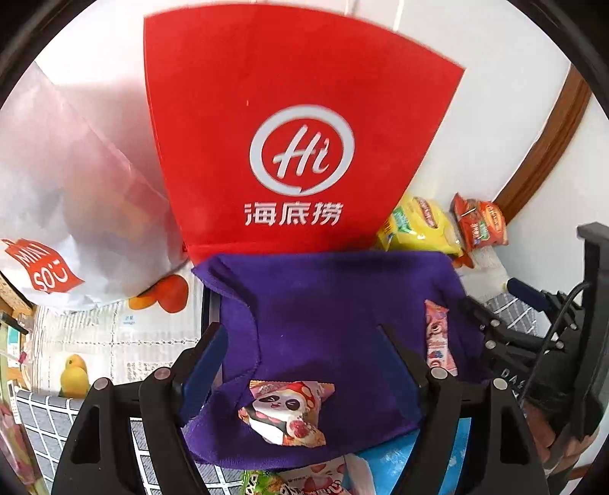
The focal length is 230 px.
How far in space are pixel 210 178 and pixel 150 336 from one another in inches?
7.04

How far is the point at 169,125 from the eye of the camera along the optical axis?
4.70 inches

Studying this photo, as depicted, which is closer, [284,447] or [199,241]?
[284,447]

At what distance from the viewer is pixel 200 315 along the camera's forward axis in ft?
0.788

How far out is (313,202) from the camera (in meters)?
0.213

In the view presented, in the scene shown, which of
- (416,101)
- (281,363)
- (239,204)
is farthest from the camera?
(281,363)

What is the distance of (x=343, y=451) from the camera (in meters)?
0.149

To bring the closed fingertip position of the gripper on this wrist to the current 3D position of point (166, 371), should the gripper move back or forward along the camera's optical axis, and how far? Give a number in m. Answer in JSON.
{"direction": "back", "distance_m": 0.061}

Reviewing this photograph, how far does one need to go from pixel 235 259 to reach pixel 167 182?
0.362ft

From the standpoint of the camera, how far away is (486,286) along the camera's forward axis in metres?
0.334

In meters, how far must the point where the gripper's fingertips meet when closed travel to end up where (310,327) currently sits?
0.122

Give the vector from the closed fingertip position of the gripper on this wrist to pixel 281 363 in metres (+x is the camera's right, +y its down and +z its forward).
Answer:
(-0.019, 0.064, 0.089)

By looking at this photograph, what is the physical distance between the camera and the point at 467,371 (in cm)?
22.3

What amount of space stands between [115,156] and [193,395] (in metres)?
0.215

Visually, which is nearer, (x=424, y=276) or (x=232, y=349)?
(x=232, y=349)

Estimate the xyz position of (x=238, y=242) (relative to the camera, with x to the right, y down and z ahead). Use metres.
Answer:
(-0.064, -0.023, 0.239)

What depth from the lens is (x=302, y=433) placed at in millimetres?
132

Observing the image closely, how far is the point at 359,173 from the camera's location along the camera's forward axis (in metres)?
0.192

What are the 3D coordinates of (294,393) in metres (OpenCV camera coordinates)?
(-0.004, 0.098, 0.160)

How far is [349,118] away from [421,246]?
233mm

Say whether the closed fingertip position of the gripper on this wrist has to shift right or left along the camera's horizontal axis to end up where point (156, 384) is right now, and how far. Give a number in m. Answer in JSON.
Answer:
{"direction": "left", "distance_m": 0.050}

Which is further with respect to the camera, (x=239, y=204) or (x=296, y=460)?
(x=239, y=204)

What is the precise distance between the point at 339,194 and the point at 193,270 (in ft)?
0.540

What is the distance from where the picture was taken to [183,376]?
0.069 m

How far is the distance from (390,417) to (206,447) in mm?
181

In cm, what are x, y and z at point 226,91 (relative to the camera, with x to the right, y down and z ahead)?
(-4.6, -10.9, 11.3)

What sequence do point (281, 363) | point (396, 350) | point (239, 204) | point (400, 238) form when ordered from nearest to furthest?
point (396, 350)
point (239, 204)
point (281, 363)
point (400, 238)
